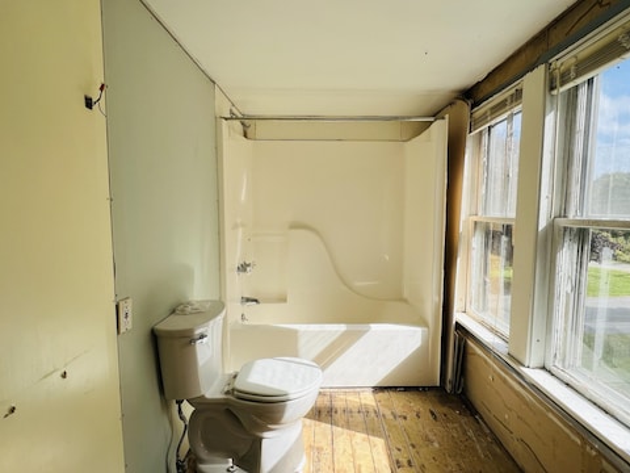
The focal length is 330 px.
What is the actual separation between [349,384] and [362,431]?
1.59ft

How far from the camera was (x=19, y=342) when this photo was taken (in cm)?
83

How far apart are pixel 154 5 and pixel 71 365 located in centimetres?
139

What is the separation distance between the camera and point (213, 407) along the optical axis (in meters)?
1.67

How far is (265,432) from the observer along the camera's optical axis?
1.64 m

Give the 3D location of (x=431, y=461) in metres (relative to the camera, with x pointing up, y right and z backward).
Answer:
(-1.22, 0.64, -1.76)

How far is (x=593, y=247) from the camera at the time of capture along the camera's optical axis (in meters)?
1.34

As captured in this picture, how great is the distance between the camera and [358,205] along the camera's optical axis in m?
3.37

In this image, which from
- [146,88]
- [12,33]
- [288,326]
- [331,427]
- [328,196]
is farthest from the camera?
[328,196]

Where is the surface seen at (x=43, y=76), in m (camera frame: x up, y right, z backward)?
(0.41, -0.69, -0.90)

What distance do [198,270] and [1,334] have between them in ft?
4.00

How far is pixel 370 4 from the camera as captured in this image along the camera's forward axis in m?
1.33

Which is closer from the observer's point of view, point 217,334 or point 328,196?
point 217,334

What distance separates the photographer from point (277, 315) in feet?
10.8

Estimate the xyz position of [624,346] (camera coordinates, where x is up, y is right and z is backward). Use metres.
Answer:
(-0.42, 1.20, -1.20)

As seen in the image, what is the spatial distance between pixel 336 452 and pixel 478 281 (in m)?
1.49

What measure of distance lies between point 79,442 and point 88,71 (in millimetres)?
1109

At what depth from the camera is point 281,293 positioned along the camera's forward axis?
136 inches

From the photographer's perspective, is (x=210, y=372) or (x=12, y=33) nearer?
(x=12, y=33)

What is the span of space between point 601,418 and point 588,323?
0.37m

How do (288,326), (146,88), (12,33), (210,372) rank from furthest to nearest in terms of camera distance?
(288,326) → (210,372) → (146,88) → (12,33)

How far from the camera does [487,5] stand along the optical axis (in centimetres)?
132
